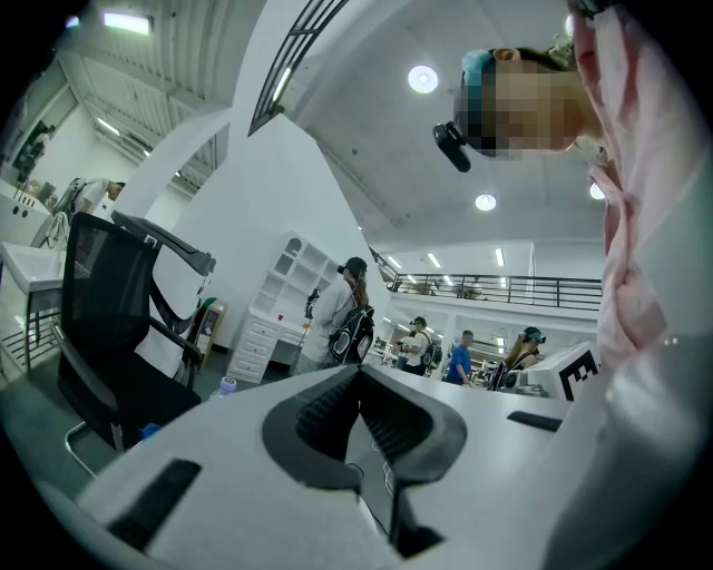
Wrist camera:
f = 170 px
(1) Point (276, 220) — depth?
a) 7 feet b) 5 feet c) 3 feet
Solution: a
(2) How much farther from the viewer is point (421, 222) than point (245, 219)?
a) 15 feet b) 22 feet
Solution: a
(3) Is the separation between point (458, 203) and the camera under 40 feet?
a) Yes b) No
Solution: a
